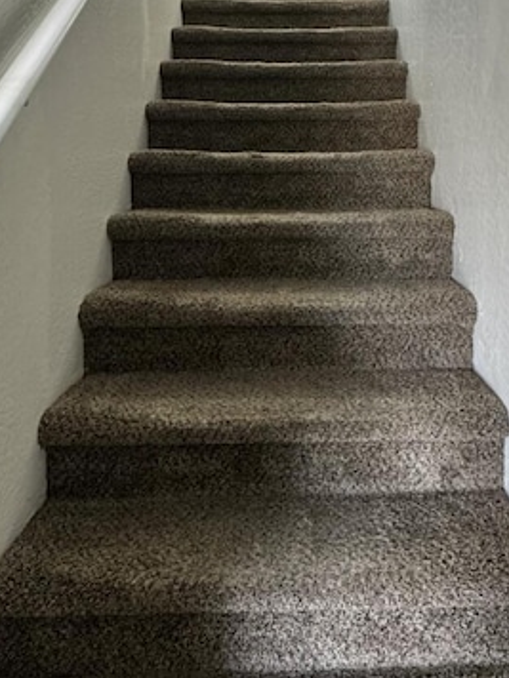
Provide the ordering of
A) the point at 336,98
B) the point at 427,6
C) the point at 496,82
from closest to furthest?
the point at 496,82, the point at 427,6, the point at 336,98

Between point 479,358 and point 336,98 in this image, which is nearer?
point 479,358

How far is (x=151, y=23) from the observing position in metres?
2.04

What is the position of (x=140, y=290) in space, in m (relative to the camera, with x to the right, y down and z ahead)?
(-0.27, -0.13, 1.59)

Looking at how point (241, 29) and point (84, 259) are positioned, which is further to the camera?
point (241, 29)

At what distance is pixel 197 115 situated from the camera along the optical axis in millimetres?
2021

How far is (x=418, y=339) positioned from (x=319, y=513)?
0.43 meters

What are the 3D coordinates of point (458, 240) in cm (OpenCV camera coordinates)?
(50, -25, 156)

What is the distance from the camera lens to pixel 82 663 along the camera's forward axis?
3.84 ft

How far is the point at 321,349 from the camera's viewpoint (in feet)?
4.94

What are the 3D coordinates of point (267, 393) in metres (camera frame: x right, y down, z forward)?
(0.03, 0.09, 1.40)

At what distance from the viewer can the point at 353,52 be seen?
237 cm

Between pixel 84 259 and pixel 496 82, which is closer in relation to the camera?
pixel 496 82

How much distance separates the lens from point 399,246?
5.35 ft

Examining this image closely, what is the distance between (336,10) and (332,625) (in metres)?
2.31

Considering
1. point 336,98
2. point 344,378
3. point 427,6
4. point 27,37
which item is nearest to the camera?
point 27,37

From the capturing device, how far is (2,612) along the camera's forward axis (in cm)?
113

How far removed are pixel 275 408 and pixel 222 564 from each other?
0.96ft

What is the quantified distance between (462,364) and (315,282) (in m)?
0.41

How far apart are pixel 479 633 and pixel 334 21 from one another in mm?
2284

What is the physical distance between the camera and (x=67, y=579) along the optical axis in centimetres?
114

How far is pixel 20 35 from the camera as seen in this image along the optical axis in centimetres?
90

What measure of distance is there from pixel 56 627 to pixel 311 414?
521 mm
